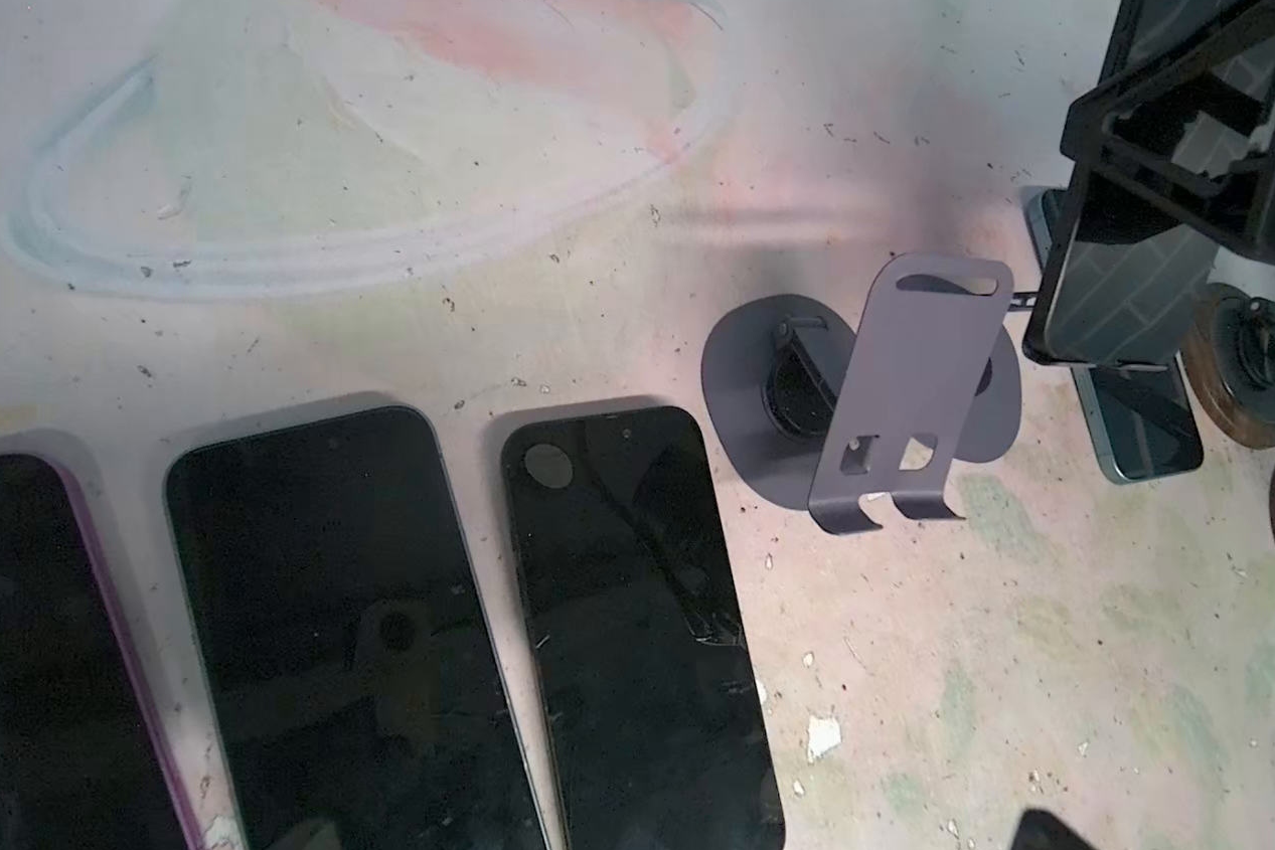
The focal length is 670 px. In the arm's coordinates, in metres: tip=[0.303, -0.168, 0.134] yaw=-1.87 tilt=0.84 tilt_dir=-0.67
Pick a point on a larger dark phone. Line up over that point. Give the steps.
Larger dark phone: at (324, 557)
Where the gripper would land: (509, 758)
Error right in the picture ≈ -0.056 m
Error up in the picture ≈ 0.053 m
Picture right, in the arm's axes = (cos(yaw), sin(yaw)) = (cos(-1.87), sin(-1.87)) = (-0.295, -0.956)
Picture up, in the arm's axes = (-sin(yaw), cos(yaw)) = (0.956, -0.295)
Move = error right × picture right + error up × picture up = -0.056 × (-0.295, -0.956) + 0.053 × (0.956, -0.295) = (0.067, 0.038) m
Target = tip + move = (0.303, -0.168) + (0.067, 0.038) = (0.370, -0.130) m
Distance to move = √(0.067² + 0.038²) = 0.077 m
Lined up already (within 0.02 m)? 0.077 ≥ 0.02, so no
